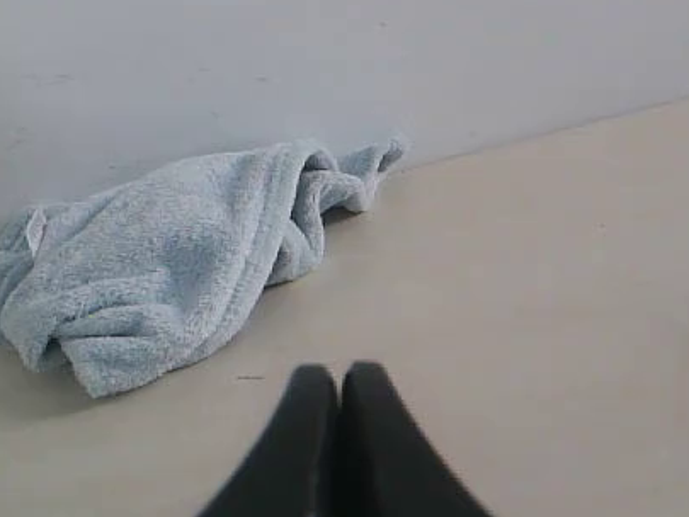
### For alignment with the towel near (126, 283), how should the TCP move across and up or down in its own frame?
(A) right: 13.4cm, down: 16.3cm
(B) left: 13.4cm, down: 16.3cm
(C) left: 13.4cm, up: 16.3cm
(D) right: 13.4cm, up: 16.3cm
(B) left: 13.4cm, down: 16.3cm

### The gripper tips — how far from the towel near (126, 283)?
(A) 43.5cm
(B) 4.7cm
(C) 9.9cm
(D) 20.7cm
(A) 43.5cm

